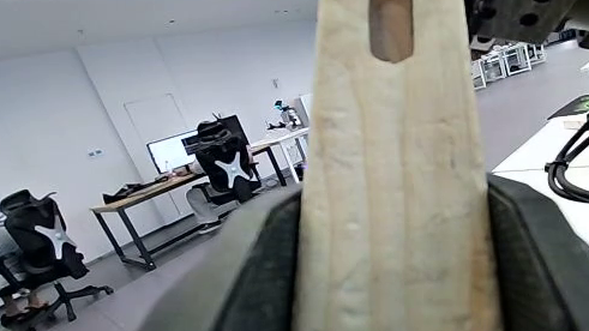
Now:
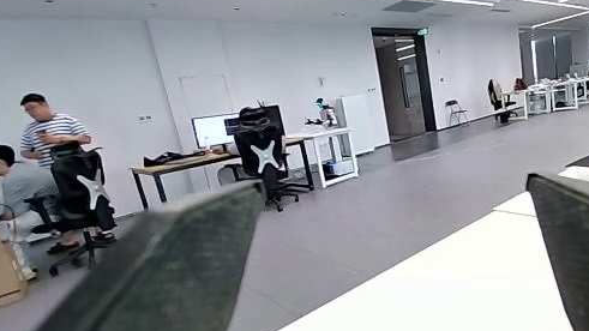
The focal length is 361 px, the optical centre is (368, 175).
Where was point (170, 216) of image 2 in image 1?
moved
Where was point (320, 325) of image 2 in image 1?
hidden
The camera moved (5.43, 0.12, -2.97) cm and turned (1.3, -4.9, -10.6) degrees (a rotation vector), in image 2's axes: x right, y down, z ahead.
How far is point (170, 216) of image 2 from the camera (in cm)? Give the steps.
Same point in image 1: it moved, so can't triangulate
Estimated depth ≈ 6.5 cm
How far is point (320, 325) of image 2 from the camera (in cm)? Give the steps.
Same point in image 1: hidden, so can't triangulate
Estimated depth ≈ 45.7 cm
